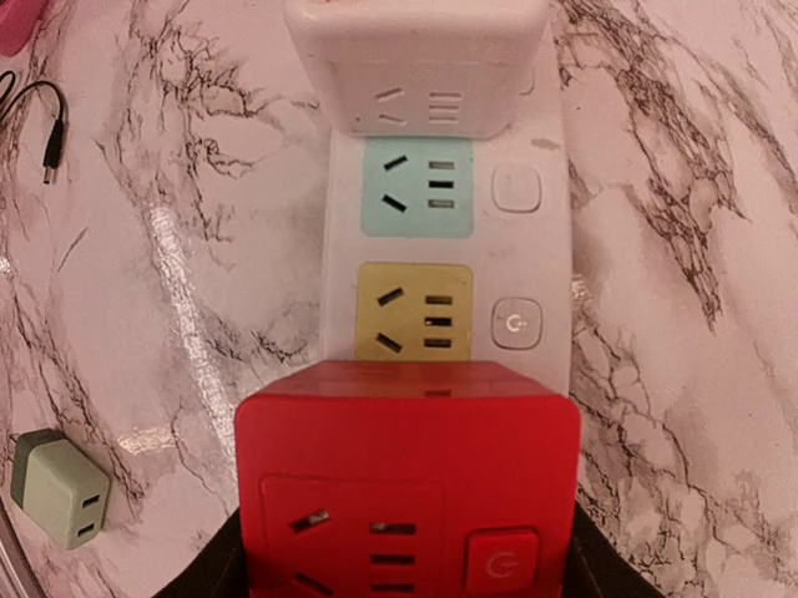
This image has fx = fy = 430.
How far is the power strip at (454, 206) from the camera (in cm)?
13.4
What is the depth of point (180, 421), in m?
0.16
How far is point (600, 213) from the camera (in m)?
0.15
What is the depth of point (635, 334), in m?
0.15
